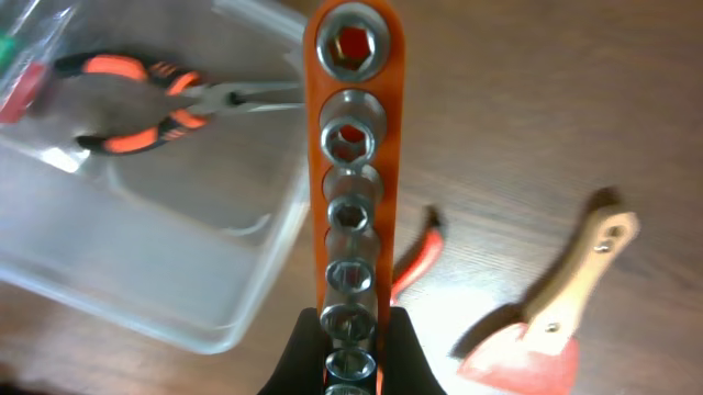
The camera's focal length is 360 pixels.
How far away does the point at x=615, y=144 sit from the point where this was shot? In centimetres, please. 24.4 cm
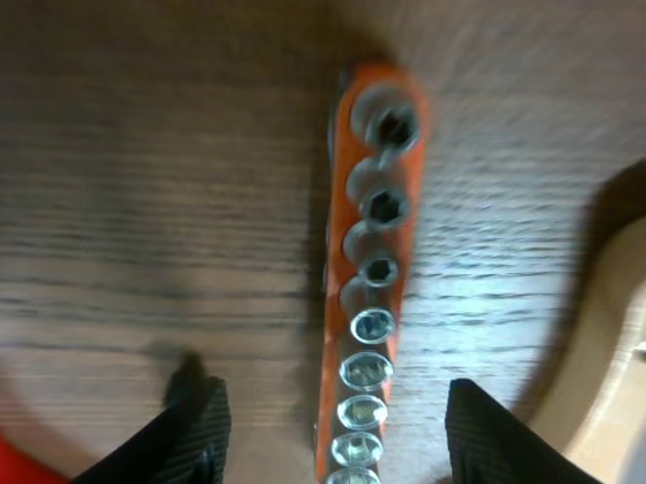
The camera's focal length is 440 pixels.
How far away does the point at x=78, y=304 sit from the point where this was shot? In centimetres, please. 10.8 cm
